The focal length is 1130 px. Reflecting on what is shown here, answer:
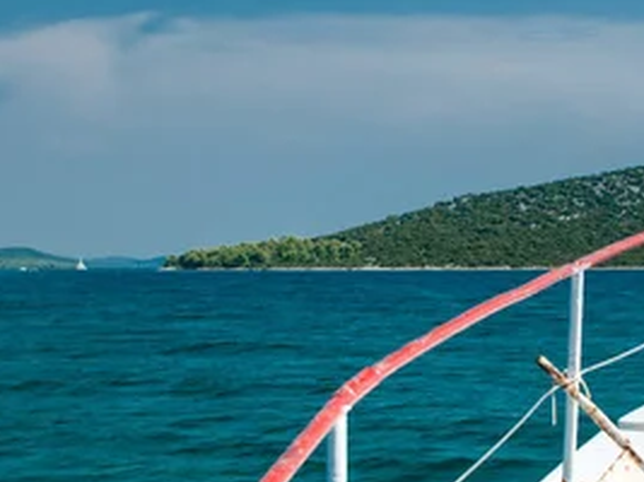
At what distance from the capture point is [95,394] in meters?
17.8

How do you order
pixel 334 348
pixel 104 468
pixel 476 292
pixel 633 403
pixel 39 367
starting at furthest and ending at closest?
pixel 476 292, pixel 334 348, pixel 39 367, pixel 633 403, pixel 104 468

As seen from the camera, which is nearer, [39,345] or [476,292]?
[39,345]

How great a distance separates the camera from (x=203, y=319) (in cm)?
4254

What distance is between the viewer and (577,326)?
3091 millimetres

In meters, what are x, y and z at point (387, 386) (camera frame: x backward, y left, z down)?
(-17.56, -1.02, 2.29)

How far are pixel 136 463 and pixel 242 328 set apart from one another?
24.5m

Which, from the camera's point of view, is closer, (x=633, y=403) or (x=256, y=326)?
(x=633, y=403)

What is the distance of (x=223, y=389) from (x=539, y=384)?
200 inches

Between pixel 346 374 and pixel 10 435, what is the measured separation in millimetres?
8137

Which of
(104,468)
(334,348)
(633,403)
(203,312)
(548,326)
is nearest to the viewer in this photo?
(104,468)

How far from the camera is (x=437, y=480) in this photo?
33.0ft

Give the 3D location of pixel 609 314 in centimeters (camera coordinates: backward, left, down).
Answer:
(-4059, -1037, 267)

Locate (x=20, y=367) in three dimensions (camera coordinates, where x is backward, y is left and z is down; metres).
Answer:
(-22.95, 6.13, 2.58)

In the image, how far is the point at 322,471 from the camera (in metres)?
10.5

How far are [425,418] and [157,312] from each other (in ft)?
118

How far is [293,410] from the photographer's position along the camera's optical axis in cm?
1532

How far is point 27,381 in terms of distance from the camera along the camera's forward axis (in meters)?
20.0

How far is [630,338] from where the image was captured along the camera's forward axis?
1074 inches

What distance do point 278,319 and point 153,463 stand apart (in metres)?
30.1

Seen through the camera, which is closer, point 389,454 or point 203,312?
point 389,454

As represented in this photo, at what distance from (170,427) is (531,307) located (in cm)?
3449

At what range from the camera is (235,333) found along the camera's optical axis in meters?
33.4
